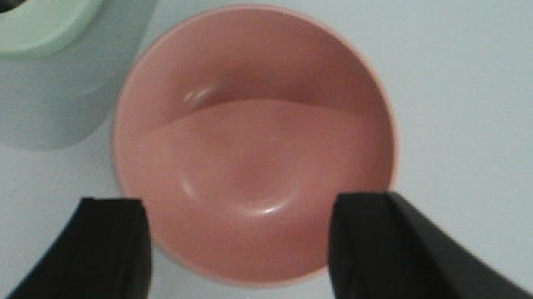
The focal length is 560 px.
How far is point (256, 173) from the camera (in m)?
0.316
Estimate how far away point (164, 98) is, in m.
0.299
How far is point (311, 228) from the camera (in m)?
0.288
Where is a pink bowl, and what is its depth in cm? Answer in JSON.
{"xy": [253, 116], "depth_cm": 32.2}
